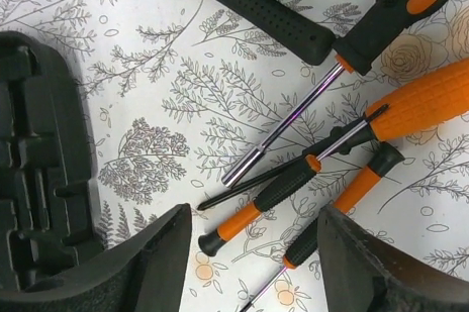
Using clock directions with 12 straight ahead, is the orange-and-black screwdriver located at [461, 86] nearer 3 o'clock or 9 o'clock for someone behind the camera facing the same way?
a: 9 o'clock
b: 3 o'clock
b
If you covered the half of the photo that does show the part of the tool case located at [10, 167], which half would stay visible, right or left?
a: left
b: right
b
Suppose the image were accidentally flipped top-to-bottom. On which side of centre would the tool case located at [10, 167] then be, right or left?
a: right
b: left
b
